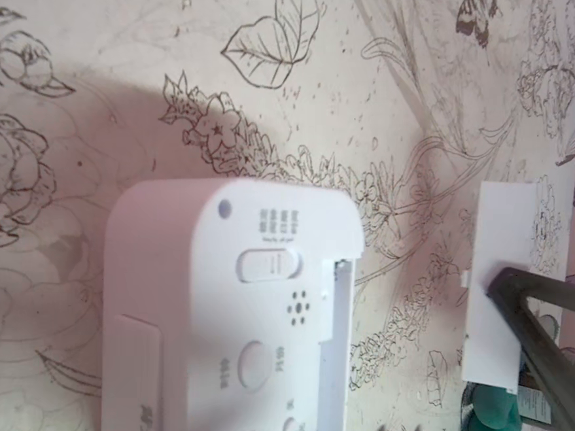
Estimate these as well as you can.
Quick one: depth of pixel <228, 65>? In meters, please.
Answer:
~0.168 m.
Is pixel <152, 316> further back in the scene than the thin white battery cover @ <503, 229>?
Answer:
No.
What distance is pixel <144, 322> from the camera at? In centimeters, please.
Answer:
~10.6 cm.
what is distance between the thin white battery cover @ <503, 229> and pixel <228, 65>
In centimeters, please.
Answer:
~15.8 cm.
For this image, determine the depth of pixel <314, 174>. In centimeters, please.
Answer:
~21.2 cm.
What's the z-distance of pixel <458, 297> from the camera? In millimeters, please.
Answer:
~355 mm.
